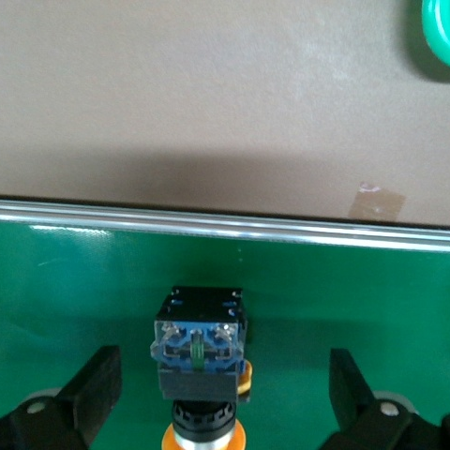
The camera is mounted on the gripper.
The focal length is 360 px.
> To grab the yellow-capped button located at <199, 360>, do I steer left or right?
left
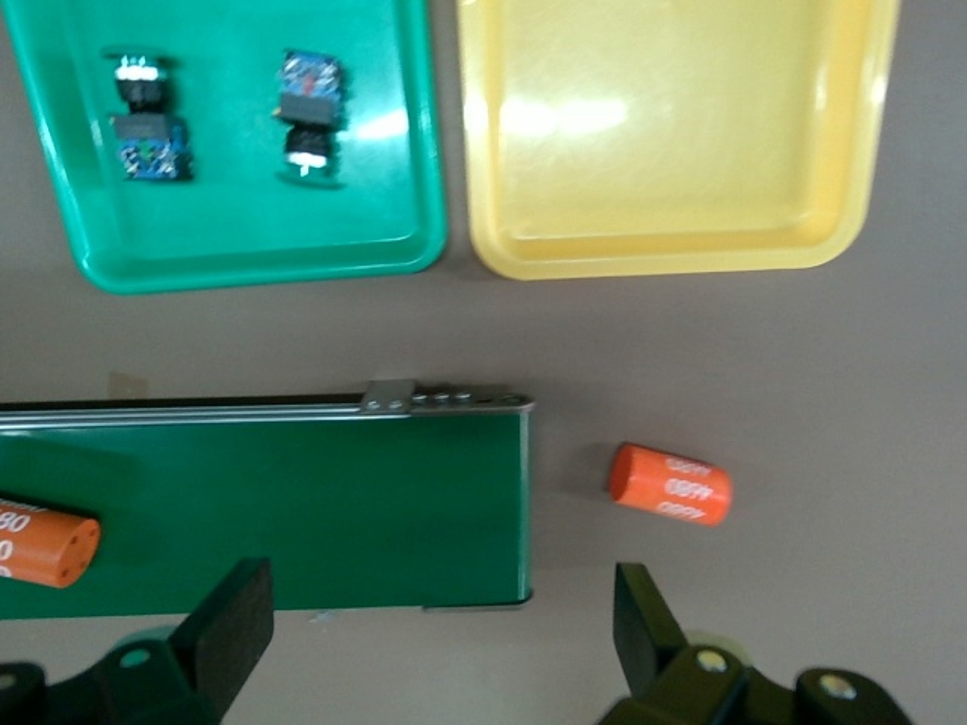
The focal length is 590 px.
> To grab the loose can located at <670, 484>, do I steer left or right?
right
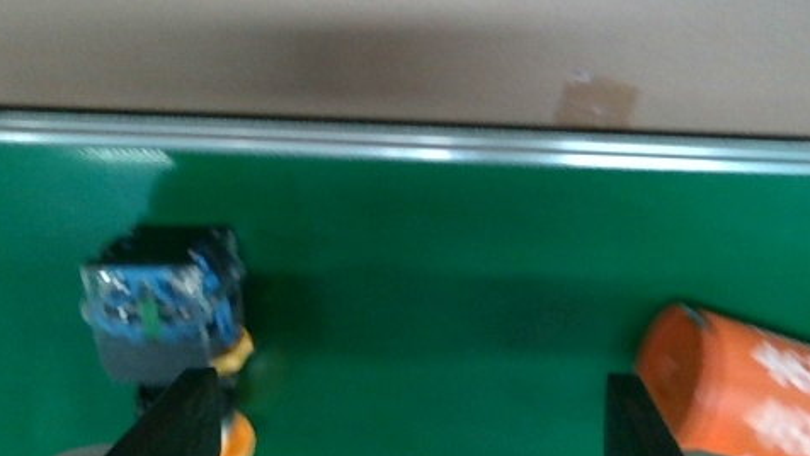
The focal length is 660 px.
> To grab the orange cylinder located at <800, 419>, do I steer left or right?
right
